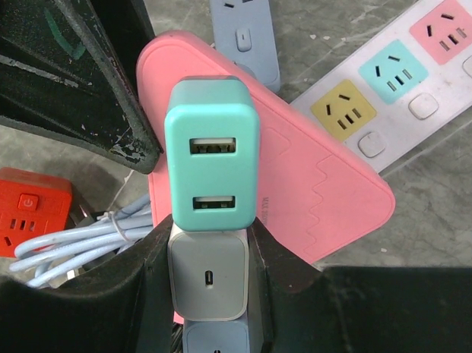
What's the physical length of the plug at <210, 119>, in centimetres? Approx. 5.1 cm
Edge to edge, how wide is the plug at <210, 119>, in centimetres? Approx. 2.7 cm
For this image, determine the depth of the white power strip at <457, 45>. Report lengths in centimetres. Approx. 21.7 cm
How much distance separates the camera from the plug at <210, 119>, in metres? Approx. 0.093 m
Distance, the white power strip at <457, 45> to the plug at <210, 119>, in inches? Approx. 8.4 in
